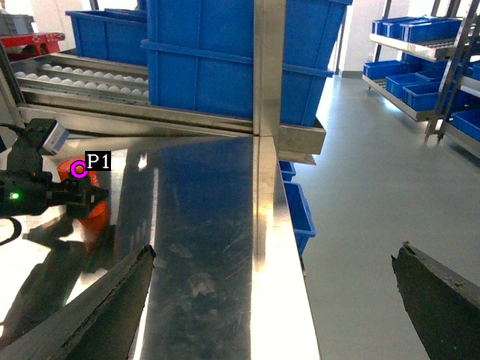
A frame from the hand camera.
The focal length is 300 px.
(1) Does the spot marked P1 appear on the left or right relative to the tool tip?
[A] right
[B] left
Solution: B
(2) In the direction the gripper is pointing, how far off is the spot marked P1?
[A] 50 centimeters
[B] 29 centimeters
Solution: B
